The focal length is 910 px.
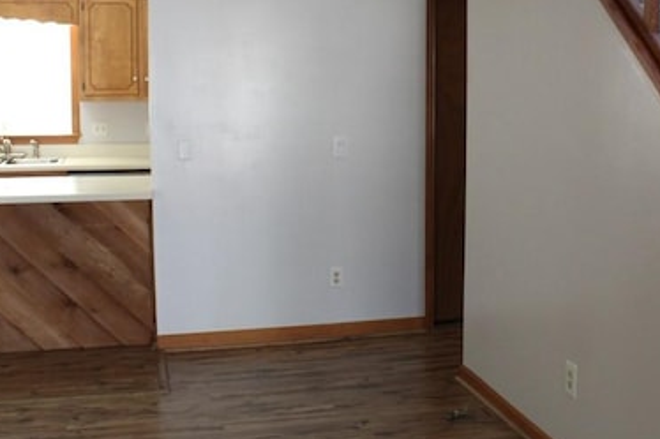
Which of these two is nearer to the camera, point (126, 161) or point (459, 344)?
point (459, 344)

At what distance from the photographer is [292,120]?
510cm

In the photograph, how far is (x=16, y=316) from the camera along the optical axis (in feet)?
16.8

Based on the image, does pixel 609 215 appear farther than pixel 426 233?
No

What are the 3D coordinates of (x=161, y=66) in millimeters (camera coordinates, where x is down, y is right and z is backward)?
(-817, -890, -4918)

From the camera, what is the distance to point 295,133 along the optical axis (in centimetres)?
511

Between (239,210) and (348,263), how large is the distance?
2.29 ft

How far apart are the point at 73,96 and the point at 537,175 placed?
15.1 feet

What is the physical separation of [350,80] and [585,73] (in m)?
2.09

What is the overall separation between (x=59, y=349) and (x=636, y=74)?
11.6 ft

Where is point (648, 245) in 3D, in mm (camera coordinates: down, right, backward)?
(87, 1024, -2873)

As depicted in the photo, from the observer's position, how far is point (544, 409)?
3.64 m

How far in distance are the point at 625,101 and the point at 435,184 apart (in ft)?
7.80

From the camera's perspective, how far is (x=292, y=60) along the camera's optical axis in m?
5.06

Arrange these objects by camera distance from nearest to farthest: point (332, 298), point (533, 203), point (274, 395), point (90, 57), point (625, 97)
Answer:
point (625, 97)
point (533, 203)
point (274, 395)
point (332, 298)
point (90, 57)

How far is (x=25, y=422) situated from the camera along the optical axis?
13.4 ft

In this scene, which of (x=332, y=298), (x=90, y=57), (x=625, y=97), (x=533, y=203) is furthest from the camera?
(x=90, y=57)

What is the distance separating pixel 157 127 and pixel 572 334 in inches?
102

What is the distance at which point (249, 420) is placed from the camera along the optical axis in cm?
408

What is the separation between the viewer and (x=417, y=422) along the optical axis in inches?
157

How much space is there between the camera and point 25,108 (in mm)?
7219

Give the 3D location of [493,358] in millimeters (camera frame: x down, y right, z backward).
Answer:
(633, 742, -4137)

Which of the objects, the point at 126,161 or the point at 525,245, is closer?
the point at 525,245
